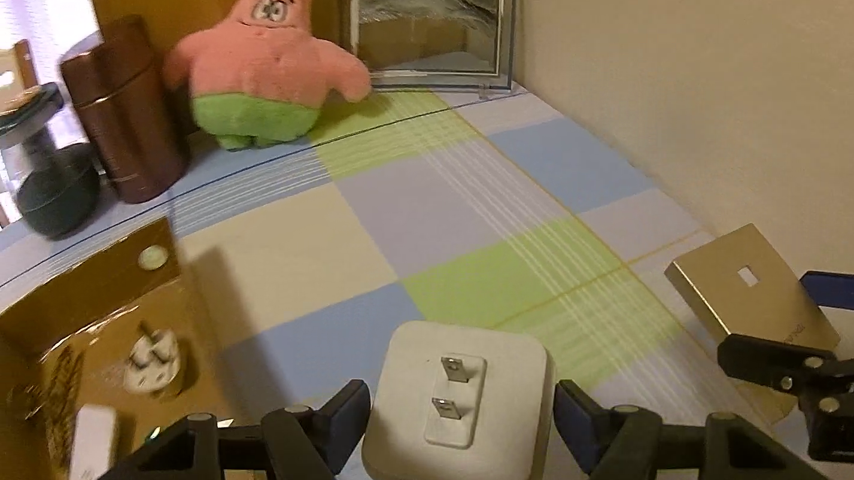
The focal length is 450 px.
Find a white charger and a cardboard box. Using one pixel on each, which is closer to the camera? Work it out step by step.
White charger: at (460, 419), depth ≈ 13.2 cm
Cardboard box: at (91, 308), depth ≈ 29.1 cm
Comparison: 13.2 < 29.1
Closer: white charger
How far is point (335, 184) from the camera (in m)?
0.42
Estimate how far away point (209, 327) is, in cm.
31.4
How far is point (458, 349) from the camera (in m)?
0.15
